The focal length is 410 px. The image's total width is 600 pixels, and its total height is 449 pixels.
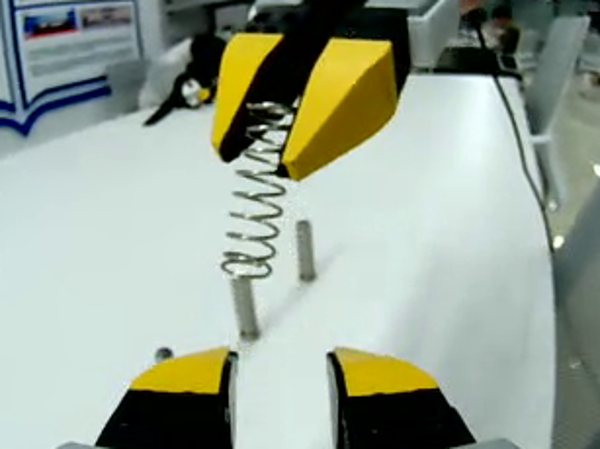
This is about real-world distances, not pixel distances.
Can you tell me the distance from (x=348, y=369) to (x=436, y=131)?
77.9cm

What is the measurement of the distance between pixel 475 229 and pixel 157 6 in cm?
290.9

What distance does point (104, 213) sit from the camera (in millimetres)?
544

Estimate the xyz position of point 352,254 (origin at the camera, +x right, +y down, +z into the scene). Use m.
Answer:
(0.053, 0.031, 0.418)

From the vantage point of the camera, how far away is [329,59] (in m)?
0.116

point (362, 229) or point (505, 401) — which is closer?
point (505, 401)

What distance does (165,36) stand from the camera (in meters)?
2.700

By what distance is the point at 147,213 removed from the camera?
53.4 centimetres

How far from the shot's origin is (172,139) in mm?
896

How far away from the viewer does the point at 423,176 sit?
1.921ft

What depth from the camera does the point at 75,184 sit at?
66.2 cm

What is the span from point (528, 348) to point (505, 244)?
156 mm

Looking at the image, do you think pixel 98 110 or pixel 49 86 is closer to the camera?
pixel 49 86

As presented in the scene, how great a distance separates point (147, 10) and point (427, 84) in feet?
7.127

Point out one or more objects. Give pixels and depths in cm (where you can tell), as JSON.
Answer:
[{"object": "spring", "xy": [258, 194]}, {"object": "pin", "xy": [245, 307], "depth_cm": 30.0}]

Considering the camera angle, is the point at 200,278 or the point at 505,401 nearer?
the point at 505,401

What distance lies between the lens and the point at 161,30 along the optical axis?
266.1cm

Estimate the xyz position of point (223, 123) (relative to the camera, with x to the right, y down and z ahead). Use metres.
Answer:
(-0.022, -0.029, 0.117)
